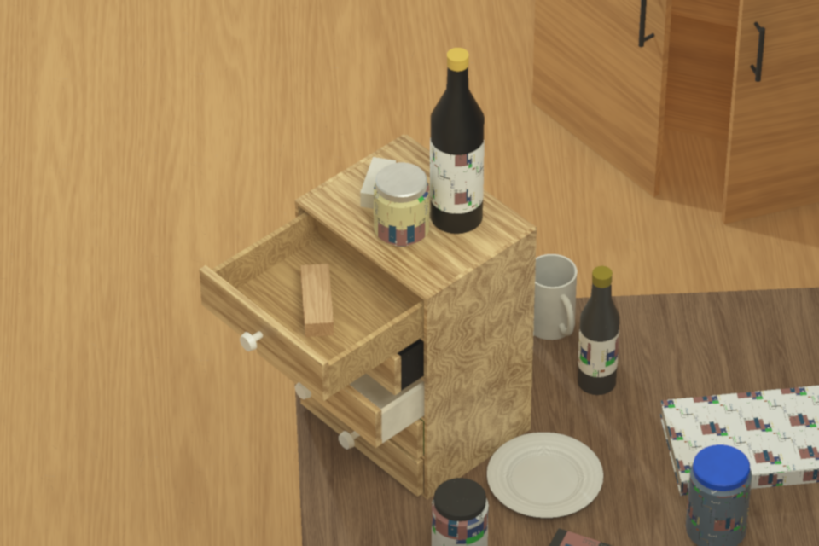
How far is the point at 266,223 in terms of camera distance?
628.3 centimetres

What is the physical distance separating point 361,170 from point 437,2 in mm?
2083

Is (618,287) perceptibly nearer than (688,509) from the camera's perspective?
No

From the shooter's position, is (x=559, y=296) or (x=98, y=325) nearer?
(x=559, y=296)

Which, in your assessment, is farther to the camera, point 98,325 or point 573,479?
point 98,325

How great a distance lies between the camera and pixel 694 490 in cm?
468.7

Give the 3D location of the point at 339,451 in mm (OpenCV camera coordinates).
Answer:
(-105, 270, 4898)

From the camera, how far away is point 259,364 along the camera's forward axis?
6.005 meters

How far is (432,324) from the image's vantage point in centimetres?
458.6

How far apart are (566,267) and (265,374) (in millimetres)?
1082

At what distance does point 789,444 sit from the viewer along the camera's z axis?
4.864 m

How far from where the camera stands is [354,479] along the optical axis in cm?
485.7

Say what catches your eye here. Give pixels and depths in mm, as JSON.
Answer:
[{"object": "block", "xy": [316, 300], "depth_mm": 4616}, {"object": "bottle", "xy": [456, 152], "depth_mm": 4532}]

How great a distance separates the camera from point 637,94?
621.2 cm

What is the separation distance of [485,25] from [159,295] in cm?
102.2

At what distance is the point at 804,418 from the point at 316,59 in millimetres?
2021

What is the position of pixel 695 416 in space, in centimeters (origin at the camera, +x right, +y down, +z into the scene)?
(43.3, 21.7, 490.6)

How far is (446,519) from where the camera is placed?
4.632 metres
